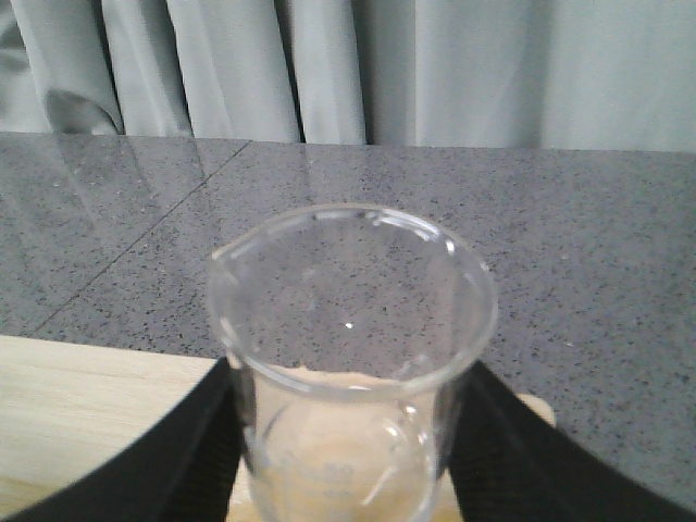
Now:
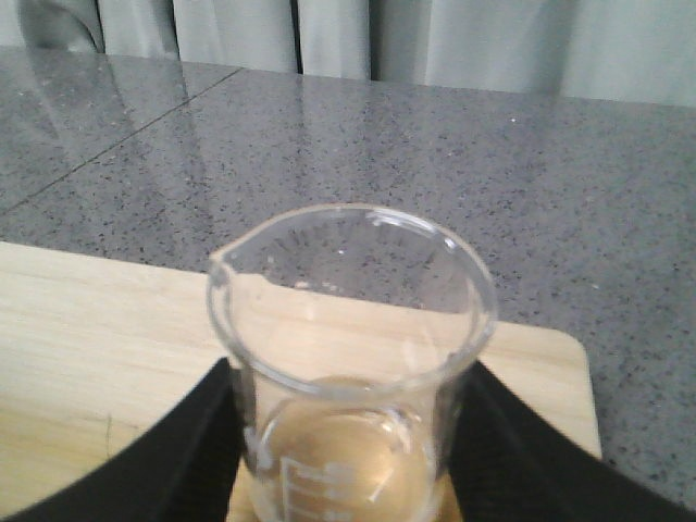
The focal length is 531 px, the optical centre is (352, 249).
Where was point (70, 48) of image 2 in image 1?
[93, 132]
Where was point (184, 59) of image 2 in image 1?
[197, 136]
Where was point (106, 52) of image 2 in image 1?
[126, 134]
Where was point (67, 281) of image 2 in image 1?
[127, 376]
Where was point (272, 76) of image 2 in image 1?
[278, 148]
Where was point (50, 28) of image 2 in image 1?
[75, 116]
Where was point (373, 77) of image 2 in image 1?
[369, 142]
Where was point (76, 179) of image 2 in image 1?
[117, 270]
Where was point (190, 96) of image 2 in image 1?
[207, 175]
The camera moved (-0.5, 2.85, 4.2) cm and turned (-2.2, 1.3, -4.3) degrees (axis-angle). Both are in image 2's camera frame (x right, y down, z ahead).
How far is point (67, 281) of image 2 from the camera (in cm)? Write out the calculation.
Same point in image 1: (127, 376)
Lens distortion: small
Without the rotation = (127, 376) rotated by (2.2, -1.3, 4.3) degrees = (106, 338)
Parallax in y = 338 - 281 = 57 px
Pixels from centre = 338 - 249 = 89 px
Depth = (focal length * move down - pixels from centre * move ahead) / parallax = (531 * 2.85 - 89 * 4.2) / 57 = (1513.35 - 373.8) / 57 = 1139.55 / 57 = 20.0 cm
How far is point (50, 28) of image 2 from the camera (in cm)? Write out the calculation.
Same point in image 1: (75, 116)
Lens distortion: small
Without the rotation = (75, 116) rotated by (2.2, -1.3, 4.3) degrees = (68, 71)
Parallax in y = 71 - 28 = 43 px
Pixels from centre = 71 - 249 = -178 px
Depth = (focal length * move down - pixels from centre * move ahead) / parallax = (531 * 2.85 - (-178) * 4.2) / 43 = (1513.35 - (-747.6)) / 43 = 2260.95 / 43 = 52.6 cm
